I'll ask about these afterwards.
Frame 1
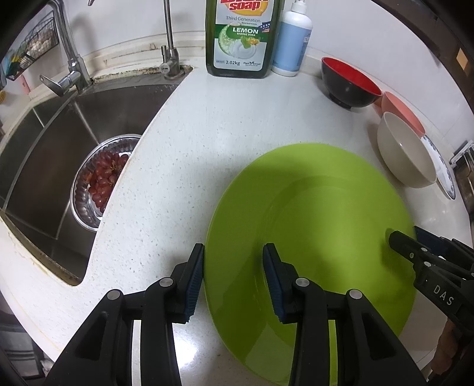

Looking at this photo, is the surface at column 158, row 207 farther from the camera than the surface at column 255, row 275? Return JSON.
{"answer": true}
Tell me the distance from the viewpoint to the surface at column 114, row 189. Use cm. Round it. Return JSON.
{"answer_cm": 15}
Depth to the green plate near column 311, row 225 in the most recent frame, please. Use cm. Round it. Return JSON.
{"answer_cm": 14}
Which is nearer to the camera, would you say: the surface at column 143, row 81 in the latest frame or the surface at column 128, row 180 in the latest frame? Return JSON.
{"answer": "surface at column 128, row 180 in the latest frame"}
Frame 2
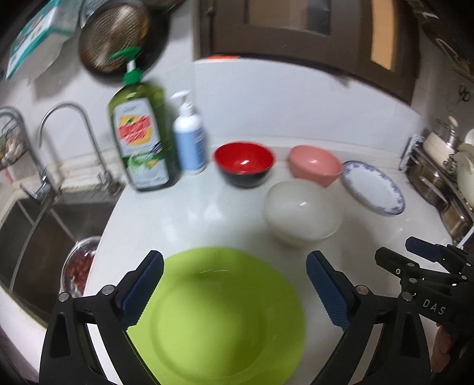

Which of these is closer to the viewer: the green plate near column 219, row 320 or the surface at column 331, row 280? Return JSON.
{"answer": "surface at column 331, row 280"}
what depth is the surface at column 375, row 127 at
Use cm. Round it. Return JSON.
{"answer_cm": 39}
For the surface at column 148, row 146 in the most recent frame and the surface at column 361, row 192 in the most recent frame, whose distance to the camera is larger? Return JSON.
{"answer": "surface at column 361, row 192 in the most recent frame"}
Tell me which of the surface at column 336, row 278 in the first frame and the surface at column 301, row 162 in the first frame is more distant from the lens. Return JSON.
{"answer": "surface at column 301, row 162 in the first frame"}
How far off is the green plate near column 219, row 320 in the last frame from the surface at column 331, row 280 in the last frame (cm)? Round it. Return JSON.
{"answer_cm": 17}
